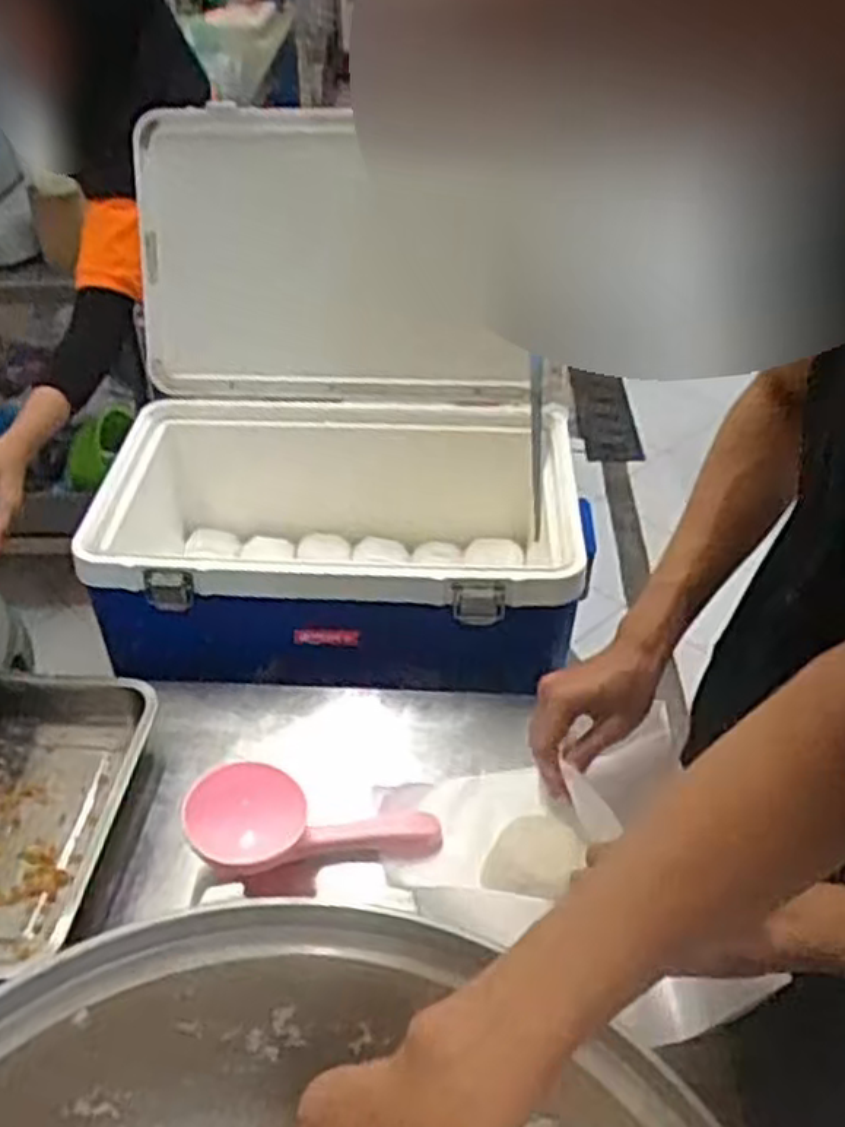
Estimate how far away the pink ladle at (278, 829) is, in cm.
84.0
